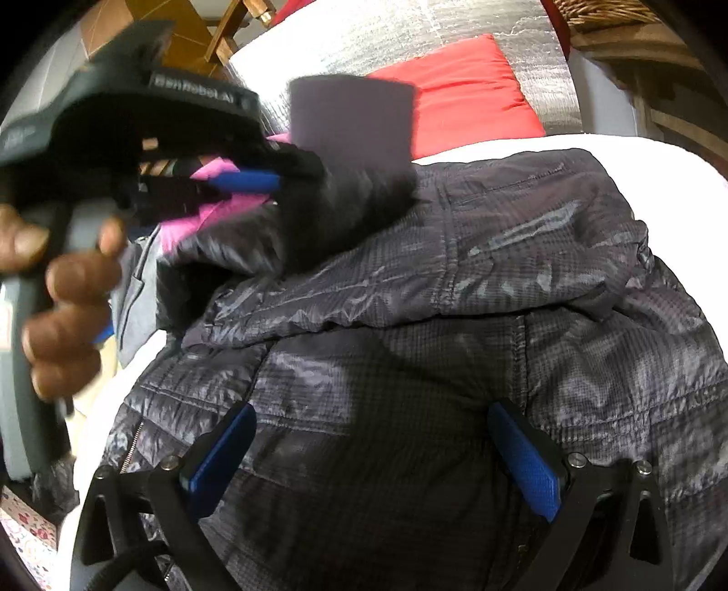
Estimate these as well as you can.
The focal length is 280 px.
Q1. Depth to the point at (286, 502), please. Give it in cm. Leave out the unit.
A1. 10.2

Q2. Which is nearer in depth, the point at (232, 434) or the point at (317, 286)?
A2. point at (232, 434)

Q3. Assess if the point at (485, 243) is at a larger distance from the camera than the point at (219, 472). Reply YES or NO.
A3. YES.

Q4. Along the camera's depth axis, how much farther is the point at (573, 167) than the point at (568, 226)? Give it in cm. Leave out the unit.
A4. 2.7

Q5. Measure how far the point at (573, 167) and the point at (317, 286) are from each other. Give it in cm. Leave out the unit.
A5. 20.8

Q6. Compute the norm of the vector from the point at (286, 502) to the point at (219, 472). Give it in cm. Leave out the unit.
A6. 4.7

